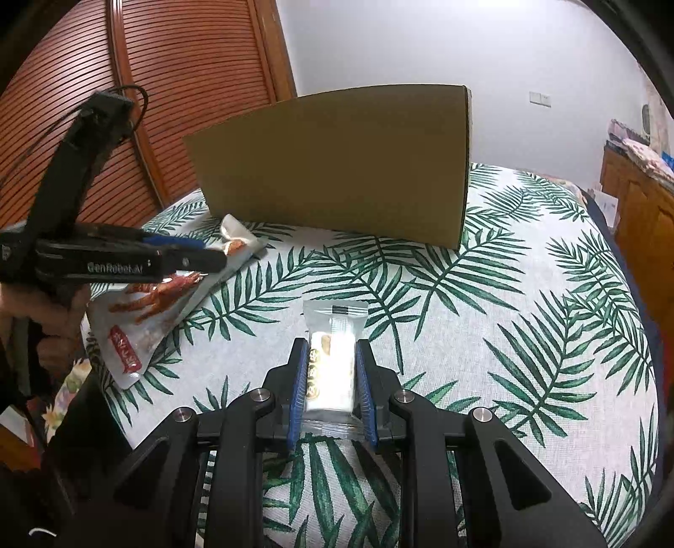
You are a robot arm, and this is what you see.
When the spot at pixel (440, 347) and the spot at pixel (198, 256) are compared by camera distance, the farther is the spot at pixel (198, 256).
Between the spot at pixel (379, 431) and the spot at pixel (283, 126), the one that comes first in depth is the spot at pixel (379, 431).
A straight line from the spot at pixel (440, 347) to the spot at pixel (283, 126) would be 196 millimeters long.
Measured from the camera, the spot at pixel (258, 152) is 213 millimeters away.
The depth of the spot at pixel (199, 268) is 169 millimeters.
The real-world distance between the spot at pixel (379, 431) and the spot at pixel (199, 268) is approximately 158 millimeters.
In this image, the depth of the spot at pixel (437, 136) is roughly 137 millimeters.
